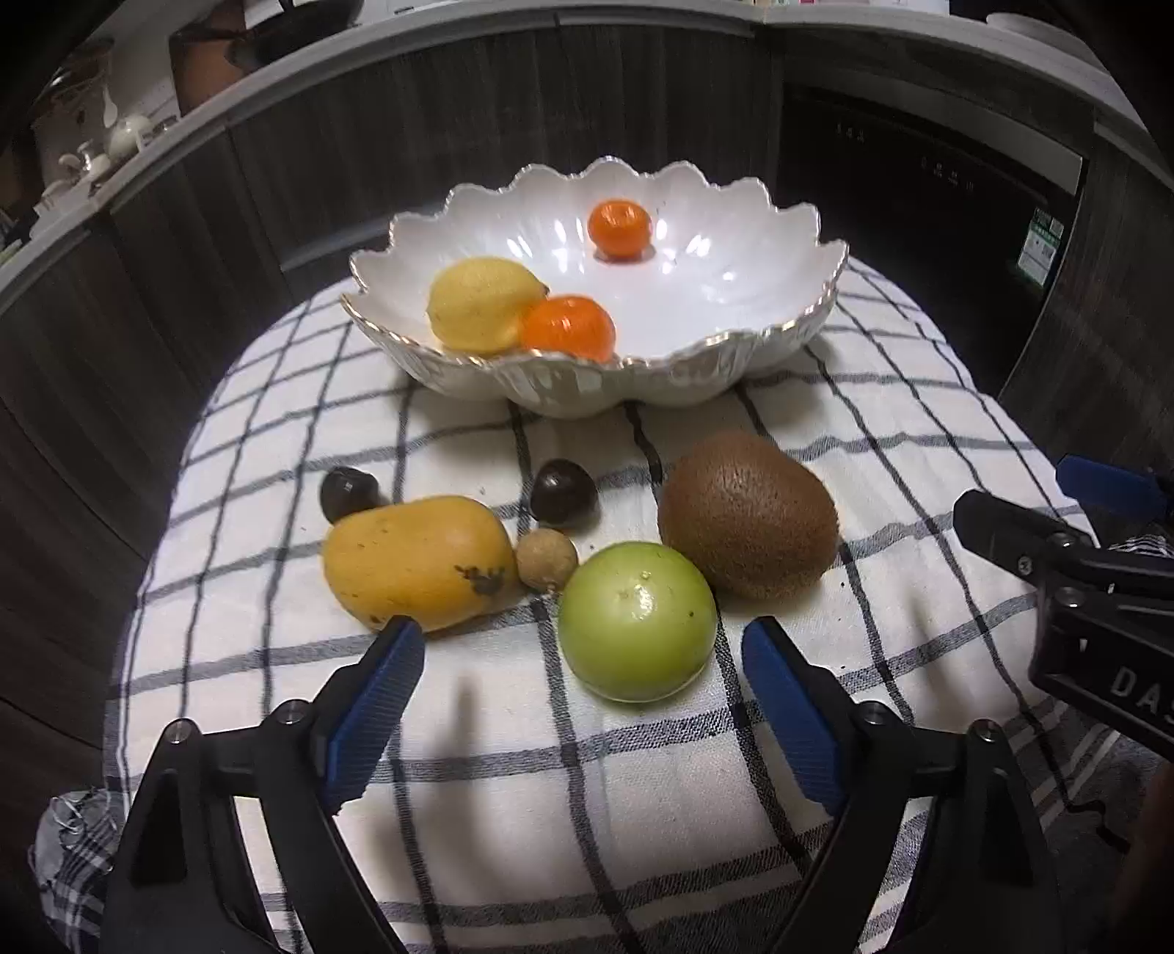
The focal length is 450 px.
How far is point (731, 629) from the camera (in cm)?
14.8
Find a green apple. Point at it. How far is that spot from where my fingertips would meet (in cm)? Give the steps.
Where the fingertips would meet: at (580, 616), depth ~ 13.1 cm
Green apple: at (637, 614), depth ~ 11.3 cm
Ahead = object depth - fingertip depth = 11.3 - 13.1 = -1.8 cm
Right of the fingertips ~ 1.5 cm
Down from the fingertips ~ -0.5 cm
Straight-line distance = sqrt(ahead**2 + right**2 + down**2) = sqrt((-1.8)**2 + 1.5**2 + (-0.5)**2) = 2.4 cm
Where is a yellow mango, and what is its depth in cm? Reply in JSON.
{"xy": [434, 561], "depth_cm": 13.6}
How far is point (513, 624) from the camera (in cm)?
15.5
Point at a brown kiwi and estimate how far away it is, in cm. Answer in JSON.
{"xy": [756, 521], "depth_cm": 12.6}
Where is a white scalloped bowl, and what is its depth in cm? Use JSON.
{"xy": [731, 289], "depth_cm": 26.7}
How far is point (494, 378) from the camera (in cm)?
15.9
